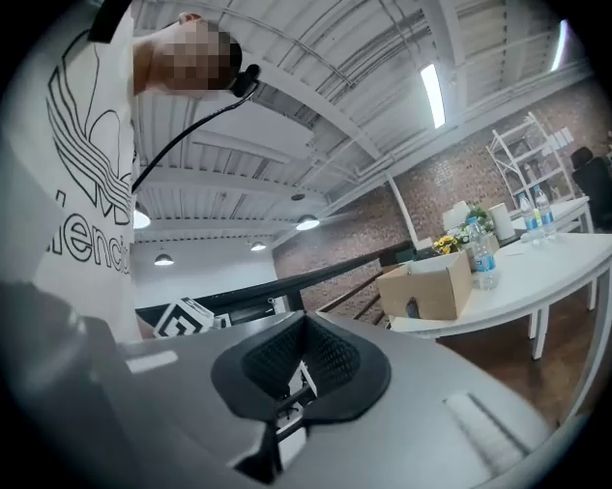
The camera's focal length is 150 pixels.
- camera range to pixel (x=321, y=156): 2.23 m
- Distance (pixel (x=353, y=236), pixel (x=382, y=214)): 0.87 m
- depth of pixel (x=431, y=232): 2.22 m
- closer one (pixel (x=372, y=138), pixel (x=382, y=214)): pixel (x=372, y=138)
